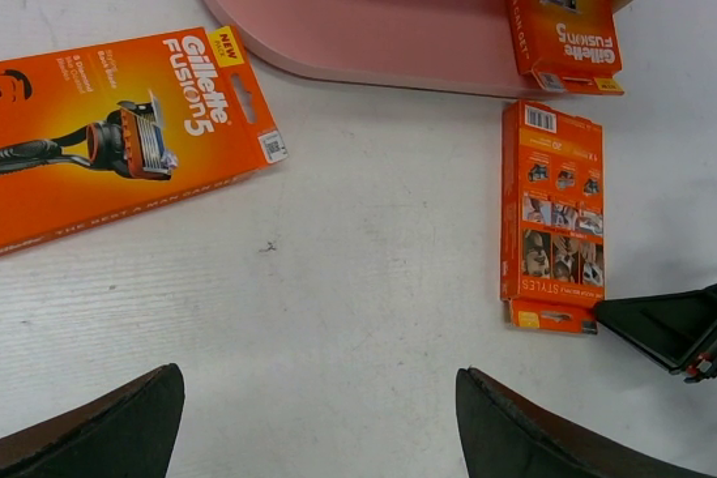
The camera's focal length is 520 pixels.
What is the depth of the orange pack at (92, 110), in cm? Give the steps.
Actual size ≈ 10.2 cm
Edges: (74, 50), (124, 216)
Size in pixels = √((124 − 74)² + (216 − 50)²) = 173 px
Depth = focal length × actual size / size in pixels = 520 × 10.2 / 173 = 30.7 cm
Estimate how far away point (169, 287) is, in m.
0.335
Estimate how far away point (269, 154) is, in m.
0.348
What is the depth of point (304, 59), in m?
0.358
